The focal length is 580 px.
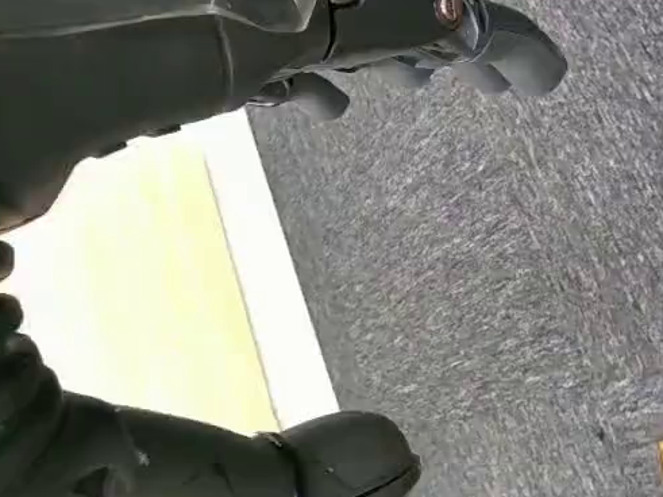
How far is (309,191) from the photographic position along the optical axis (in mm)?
864

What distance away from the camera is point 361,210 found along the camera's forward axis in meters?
0.77

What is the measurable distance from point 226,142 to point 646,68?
723 mm

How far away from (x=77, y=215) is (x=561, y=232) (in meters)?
0.69

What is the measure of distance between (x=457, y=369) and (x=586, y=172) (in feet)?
0.92

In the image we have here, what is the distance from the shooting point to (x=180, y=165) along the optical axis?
1.00 metres

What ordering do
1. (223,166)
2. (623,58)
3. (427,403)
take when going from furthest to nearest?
(223,166), (427,403), (623,58)

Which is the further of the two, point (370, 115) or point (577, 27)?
point (370, 115)

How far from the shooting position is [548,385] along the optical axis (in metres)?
0.55

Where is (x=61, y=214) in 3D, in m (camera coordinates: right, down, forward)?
(-0.380, -0.050, 0.887)

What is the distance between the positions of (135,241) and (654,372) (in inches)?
29.31

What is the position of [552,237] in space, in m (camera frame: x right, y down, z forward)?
(0.209, -0.011, 0.522)

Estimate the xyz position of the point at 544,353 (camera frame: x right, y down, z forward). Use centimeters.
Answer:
(21.0, 10.3, 54.8)

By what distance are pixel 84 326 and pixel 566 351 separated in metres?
0.65

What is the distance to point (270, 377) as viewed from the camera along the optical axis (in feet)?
3.13

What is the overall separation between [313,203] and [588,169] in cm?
45.4

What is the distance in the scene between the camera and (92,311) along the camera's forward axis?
87.0 centimetres

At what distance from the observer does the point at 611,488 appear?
1.654 ft

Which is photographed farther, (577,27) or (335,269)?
(335,269)

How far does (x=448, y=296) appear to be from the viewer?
649 mm

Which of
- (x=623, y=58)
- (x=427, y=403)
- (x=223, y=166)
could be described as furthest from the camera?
(x=223, y=166)

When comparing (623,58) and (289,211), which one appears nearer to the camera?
(623,58)

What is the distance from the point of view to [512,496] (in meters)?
0.61
